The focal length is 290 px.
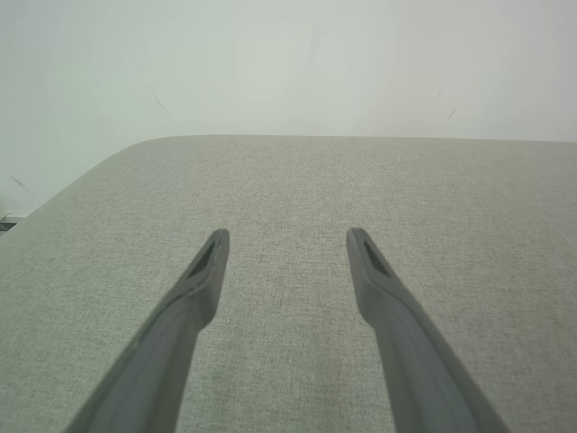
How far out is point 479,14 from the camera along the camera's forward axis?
486 mm

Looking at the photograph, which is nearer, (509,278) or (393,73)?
(509,278)

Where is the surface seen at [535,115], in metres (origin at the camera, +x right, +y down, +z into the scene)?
(0.479, -0.196, 0.557)

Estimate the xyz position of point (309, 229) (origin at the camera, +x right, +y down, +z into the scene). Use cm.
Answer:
(1.8, 1.2, 25.4)

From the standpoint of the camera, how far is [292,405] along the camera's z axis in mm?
153

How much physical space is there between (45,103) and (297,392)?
77.1 cm

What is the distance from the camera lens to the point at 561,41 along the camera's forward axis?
490 millimetres

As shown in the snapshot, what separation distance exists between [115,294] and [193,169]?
0.194 meters

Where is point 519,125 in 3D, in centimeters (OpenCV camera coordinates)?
(45.7, -17.9, 57.0)

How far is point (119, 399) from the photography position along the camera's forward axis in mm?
53

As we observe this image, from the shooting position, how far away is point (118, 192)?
331 mm

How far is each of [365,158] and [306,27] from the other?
1.009ft

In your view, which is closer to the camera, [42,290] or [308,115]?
[42,290]

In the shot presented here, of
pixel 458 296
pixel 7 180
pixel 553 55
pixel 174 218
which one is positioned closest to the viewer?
pixel 458 296

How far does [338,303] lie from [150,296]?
0.136 meters

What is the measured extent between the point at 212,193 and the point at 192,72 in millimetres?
377

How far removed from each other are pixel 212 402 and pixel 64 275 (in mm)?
169

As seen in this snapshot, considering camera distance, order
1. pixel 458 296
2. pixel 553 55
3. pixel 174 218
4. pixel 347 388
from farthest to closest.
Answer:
1. pixel 553 55
2. pixel 174 218
3. pixel 458 296
4. pixel 347 388

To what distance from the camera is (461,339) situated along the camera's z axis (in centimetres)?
17.4

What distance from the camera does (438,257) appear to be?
224 millimetres

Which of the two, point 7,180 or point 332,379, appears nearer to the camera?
point 332,379

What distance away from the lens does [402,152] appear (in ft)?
1.252

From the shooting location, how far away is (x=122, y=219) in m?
0.284
